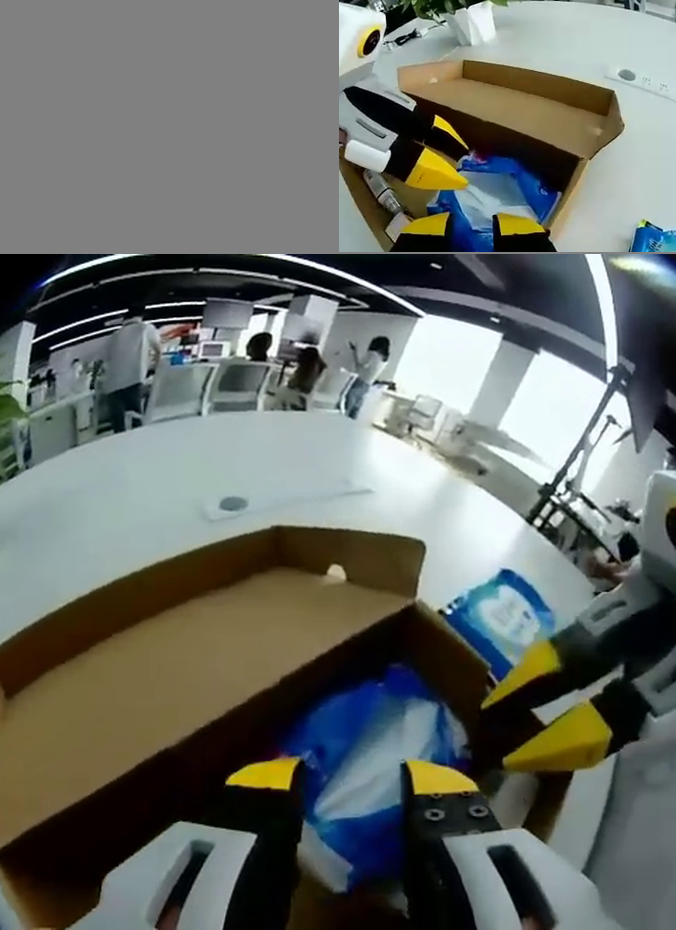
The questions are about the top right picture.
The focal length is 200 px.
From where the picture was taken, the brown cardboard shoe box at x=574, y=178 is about 13.7 cm away.
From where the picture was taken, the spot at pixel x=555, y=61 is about 41.7 cm away.
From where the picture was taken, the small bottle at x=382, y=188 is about 22.6 cm away.
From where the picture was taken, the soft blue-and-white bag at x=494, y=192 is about 18.3 cm away.
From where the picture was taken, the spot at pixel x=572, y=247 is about 17.3 cm away.
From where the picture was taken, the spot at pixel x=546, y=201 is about 16.9 cm away.
